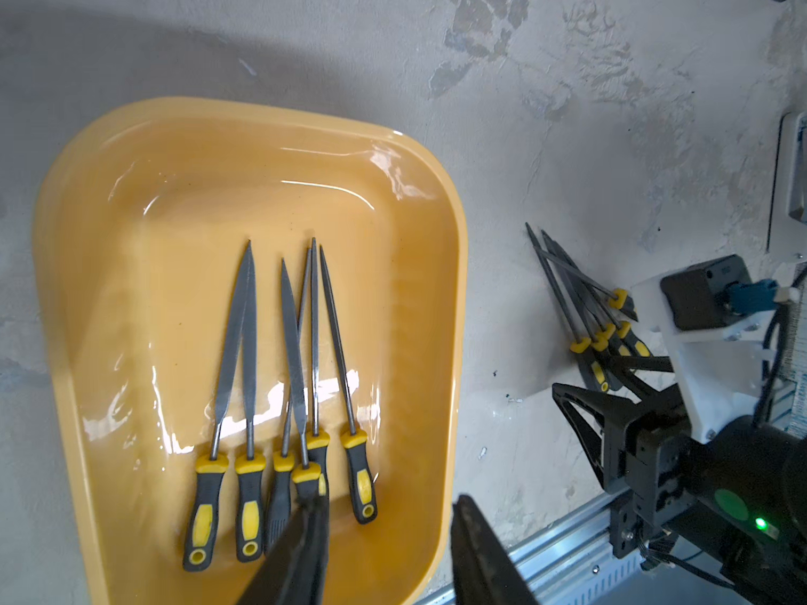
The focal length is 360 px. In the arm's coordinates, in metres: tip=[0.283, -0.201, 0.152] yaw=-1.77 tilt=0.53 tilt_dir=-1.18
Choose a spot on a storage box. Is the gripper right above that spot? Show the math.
Storage box: at (238, 204)
Spot straight below the gripper: (295, 362)
Gap right in the picture: about -0.024 m
Gap up in the picture: about 0.086 m
Picture right, in the arm's axes = (cos(yaw), sin(yaw)) = (cos(-1.77), sin(-1.77)) = (-0.198, -0.980)
Picture up, in the arm's axes = (-sin(yaw), cos(yaw)) = (0.980, -0.198)
Move = gap right * picture right + gap up * picture up = -0.024 * (-0.198, -0.980) + 0.086 * (0.980, -0.198) = (0.089, 0.006) m
Target = tip + move = (0.283, -0.201) + (0.089, 0.006) = (0.372, -0.195) m
Length of the move = sqrt(0.089^2 + 0.006^2) = 0.089 m
Lined up (within 0.02 m)? 0.089 >= 0.02, so no
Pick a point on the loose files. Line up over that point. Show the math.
Loose files: at (601, 343)
Spot straight below the gripper: (295, 362)
Gap right in the picture: about 0.266 m
Gap up in the picture: about -0.019 m (measured parallel to the ground, though from here the point appears above the landing spot)
Picture right, in the arm's axes = (cos(yaw), sin(yaw)) = (cos(-1.77), sin(-1.77)) = (-0.198, -0.980)
Picture up, in the arm's axes = (-sin(yaw), cos(yaw)) = (0.980, -0.198)
Move = gap right * picture right + gap up * picture up = 0.266 * (-0.198, -0.980) + (-0.019) * (0.980, -0.198) = (-0.071, -0.257) m
Target = tip + move = (0.283, -0.201) + (-0.071, -0.257) = (0.212, -0.458) m
Length of the move = sqrt((-0.071)^2 + (-0.257)^2) = 0.267 m
Lined up before the move (within 0.02 m)? 0.267 >= 0.02, so no
